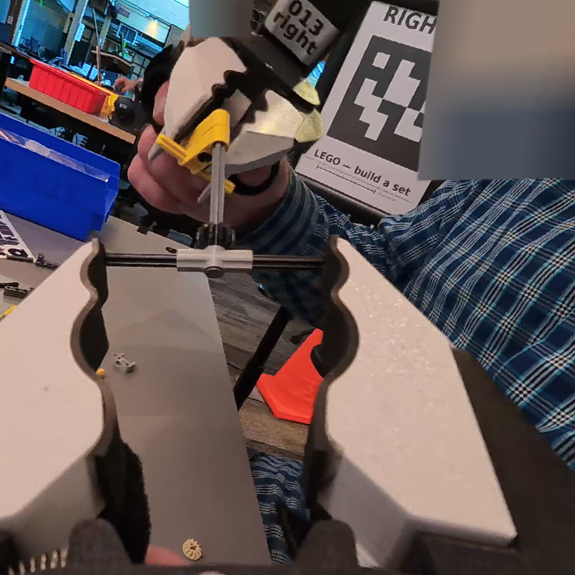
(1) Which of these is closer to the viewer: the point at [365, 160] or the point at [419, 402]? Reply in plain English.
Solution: The point at [419, 402] sits closer.
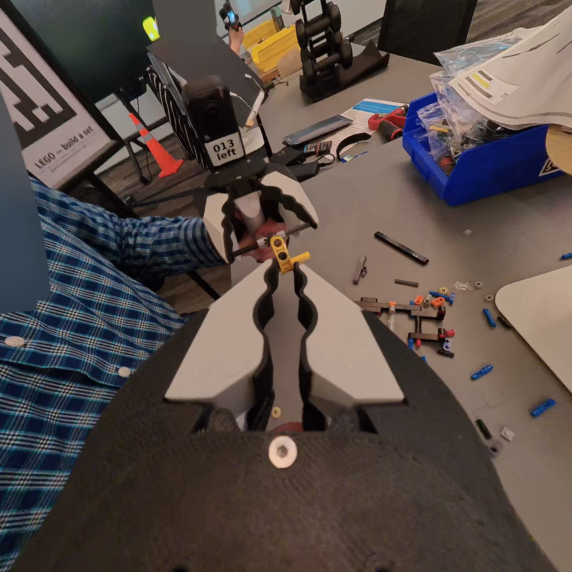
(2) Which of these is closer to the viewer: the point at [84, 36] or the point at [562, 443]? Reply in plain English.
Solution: The point at [562, 443] sits closer.
